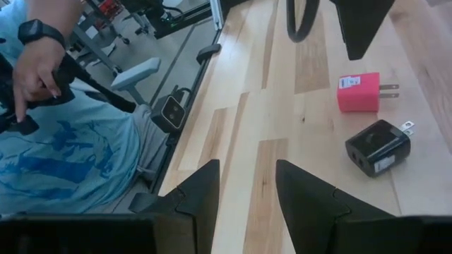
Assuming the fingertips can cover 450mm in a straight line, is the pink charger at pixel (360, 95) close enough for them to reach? yep
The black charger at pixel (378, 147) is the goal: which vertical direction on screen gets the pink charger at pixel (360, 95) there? down
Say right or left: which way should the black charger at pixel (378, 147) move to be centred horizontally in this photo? left
